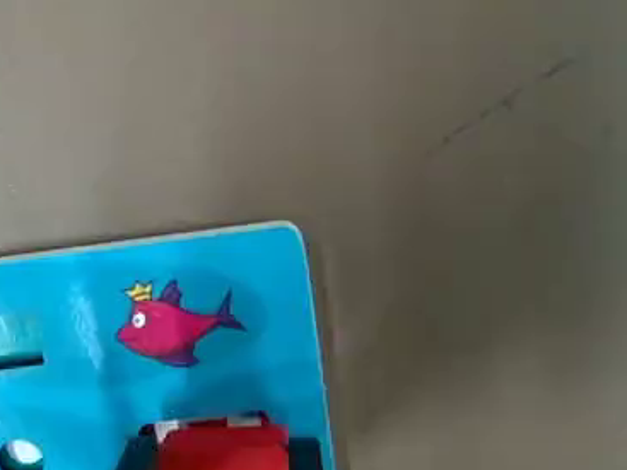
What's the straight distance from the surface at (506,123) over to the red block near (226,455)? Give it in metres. About 0.102 metres
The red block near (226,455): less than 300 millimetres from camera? Yes
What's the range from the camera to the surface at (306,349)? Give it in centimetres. About 16.4 centimetres
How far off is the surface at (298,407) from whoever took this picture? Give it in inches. About 6.6 inches
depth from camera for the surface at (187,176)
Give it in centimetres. About 15.6 centimetres
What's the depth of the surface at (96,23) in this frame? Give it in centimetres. About 14.7 centimetres
